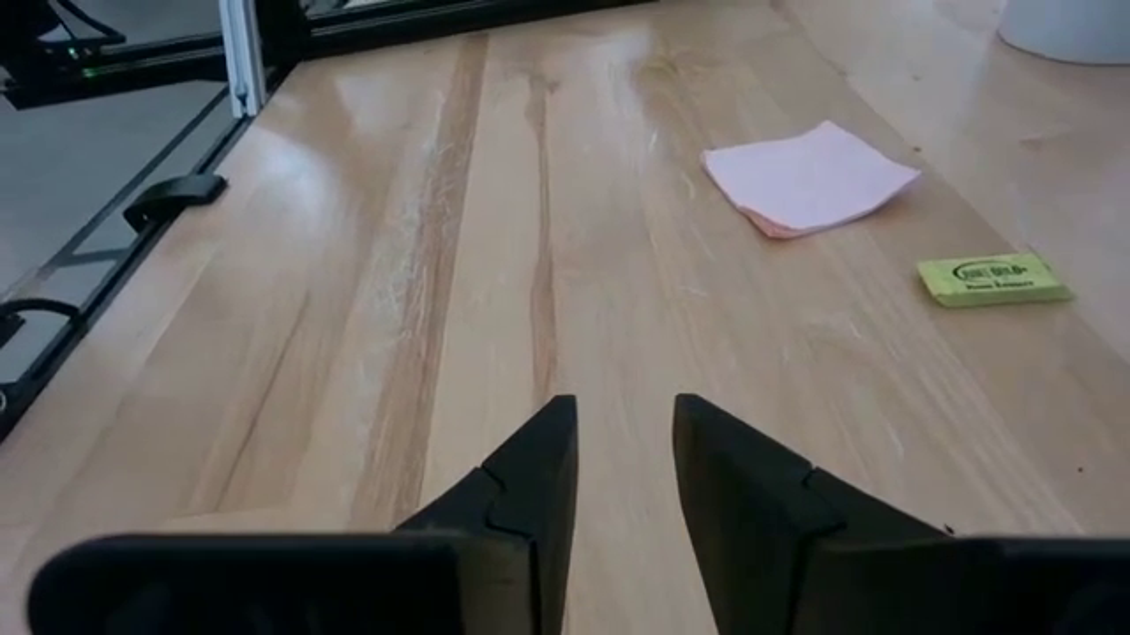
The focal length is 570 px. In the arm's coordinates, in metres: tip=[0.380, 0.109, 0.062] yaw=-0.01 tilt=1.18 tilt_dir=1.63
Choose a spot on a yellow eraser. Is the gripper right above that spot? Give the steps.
Yellow eraser: at (1007, 279)
Spot straight below the gripper: (651, 576)
Error right in the picture ≈ 0.143 m
Error up in the picture ≈ 0.095 m
Picture right, in the arm's axes = (cos(yaw), sin(yaw)) = (cos(-0.01), sin(-0.01)) = (1.000, -0.010)
Picture up, in the arm's axes = (-sin(yaw), cos(yaw)) = (0.010, 1.000)
Move = error right · picture right + error up · picture up = 0.143 · (1.000, -0.010) + 0.095 · (0.010, 1.000) = (0.144, 0.094) m
Goal = tip + move = (0.380, 0.109) + (0.144, 0.094) = (0.524, 0.203) m
Distance to move = √(0.144² + 0.094²) = 0.172 m
Lined up (within 0.02 m)? 0.172 ≥ 0.02, so no
